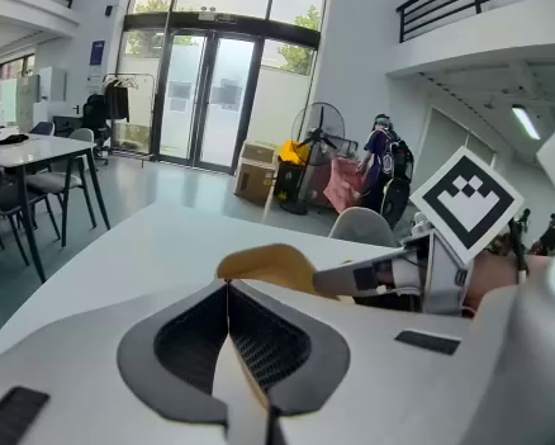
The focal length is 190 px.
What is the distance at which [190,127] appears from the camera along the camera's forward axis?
2770mm

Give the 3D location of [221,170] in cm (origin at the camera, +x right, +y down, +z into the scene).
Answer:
(-101.1, -93.9, 327.4)

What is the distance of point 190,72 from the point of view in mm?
2321

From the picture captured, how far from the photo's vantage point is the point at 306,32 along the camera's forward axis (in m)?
2.26

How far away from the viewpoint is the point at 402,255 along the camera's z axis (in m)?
0.15

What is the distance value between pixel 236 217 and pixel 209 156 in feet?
5.35

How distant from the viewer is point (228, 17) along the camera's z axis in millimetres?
1918

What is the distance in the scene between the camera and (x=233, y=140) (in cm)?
304.1

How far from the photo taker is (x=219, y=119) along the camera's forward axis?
282.9 cm

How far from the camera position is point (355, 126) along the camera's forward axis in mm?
2927

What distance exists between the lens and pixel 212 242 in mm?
419

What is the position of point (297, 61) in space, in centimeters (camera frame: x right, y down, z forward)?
(47.2, -262.9, 255.2)

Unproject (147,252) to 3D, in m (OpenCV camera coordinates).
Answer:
(-0.247, 0.069, 0.320)

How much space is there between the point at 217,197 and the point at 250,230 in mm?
2106

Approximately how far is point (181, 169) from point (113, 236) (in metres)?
3.08

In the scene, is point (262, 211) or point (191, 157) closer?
point (262, 211)

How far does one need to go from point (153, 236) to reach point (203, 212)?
0.17 meters

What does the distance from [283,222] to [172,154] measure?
7.776 feet

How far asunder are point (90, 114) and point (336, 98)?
4.01 m

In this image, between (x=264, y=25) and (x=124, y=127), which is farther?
(x=124, y=127)

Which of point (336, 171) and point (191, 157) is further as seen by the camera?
point (191, 157)
